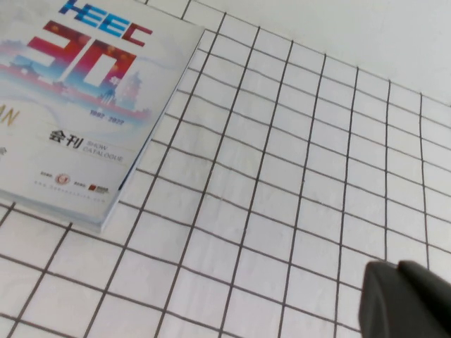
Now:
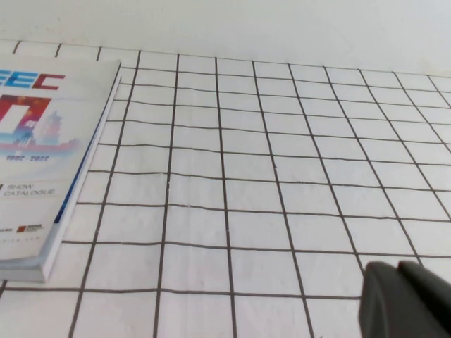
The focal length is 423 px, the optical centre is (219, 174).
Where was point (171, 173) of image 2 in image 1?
[216, 162]
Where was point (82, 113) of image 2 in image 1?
[159, 78]
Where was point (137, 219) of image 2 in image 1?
[178, 198]
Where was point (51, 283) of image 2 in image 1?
[104, 235]
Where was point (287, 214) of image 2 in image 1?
[297, 229]
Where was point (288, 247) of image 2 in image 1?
[287, 259]
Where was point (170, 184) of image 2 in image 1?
[212, 173]
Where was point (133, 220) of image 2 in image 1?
[175, 198]
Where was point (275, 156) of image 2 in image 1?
[307, 170]
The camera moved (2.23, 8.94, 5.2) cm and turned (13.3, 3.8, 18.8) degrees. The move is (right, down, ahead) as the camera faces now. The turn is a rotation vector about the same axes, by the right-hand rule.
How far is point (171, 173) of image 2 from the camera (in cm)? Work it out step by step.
In image 1: (216, 162)
Lens distortion: small
Corrected for the turn = (216, 162) rotated by (-13.3, -3.8, -18.8) degrees = (200, 266)
Shift in y = 266 - 173 = 93 px
Pixels from centre = 266 - 174 = 92 px
Depth = (focal length * move down - pixels from centre * move ahead) / shift = (423 * 8.94 - 92 * 5.2) / 93 = (3781.62 - 478.4) / 93 = 3303.22 / 93 = 35.5 cm
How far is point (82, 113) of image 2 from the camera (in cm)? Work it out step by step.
In image 1: (159, 78)
Lens distortion: small
Corrected for the turn = (159, 78) rotated by (-13.3, -3.8, -18.8) degrees = (120, 204)
Shift in y = 204 - 113 = 91 px
Pixels from centre = 204 - 174 = 30 px
Depth = (focal length * move down - pixels from centre * move ahead) / shift = (423 * 8.94 - 30 * 5.2) / 91 = (3781.62 - 156) / 91 = 3625.62 / 91 = 39.8 cm
